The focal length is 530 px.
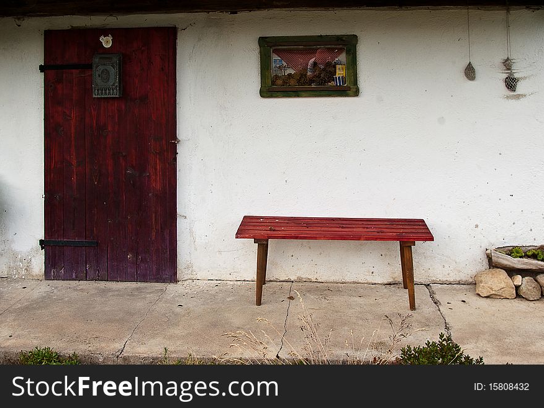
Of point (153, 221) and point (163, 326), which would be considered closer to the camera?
point (163, 326)

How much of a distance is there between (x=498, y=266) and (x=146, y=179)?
3.12 metres

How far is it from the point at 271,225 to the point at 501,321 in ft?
6.09

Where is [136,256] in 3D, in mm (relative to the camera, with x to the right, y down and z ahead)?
(-1226, 474, 4766)

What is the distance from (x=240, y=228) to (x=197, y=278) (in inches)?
34.0

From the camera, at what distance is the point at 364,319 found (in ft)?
12.6

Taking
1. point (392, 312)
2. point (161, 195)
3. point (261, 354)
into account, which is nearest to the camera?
point (261, 354)

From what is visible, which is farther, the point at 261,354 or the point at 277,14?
the point at 277,14

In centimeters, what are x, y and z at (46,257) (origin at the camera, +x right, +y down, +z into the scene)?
(-208, 49, 484)

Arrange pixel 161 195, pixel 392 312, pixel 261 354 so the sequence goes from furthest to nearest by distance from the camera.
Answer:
1. pixel 161 195
2. pixel 392 312
3. pixel 261 354

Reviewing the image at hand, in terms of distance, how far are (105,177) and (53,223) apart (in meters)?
0.66

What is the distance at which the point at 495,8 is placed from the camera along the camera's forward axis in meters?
4.39

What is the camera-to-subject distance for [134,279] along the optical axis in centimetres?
478

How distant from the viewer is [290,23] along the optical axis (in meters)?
4.53

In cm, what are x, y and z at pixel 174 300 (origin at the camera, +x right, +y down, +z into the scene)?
(-80, 79, 429)

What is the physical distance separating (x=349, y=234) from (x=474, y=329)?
110cm

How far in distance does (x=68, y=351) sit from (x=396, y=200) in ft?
9.34

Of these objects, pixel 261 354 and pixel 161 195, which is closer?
pixel 261 354

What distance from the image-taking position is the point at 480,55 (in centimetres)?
442

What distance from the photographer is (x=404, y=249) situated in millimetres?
4012

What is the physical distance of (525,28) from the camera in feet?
14.4

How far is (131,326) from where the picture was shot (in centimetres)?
372
